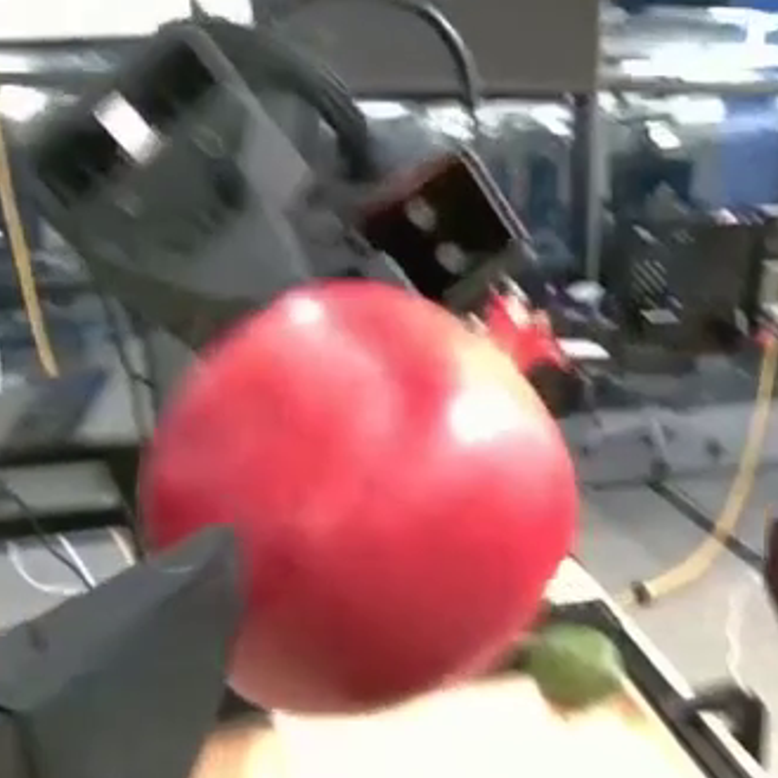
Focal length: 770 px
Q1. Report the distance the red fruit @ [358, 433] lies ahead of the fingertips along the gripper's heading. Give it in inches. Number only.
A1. 1.5

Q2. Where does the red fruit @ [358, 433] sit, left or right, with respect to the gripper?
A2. left

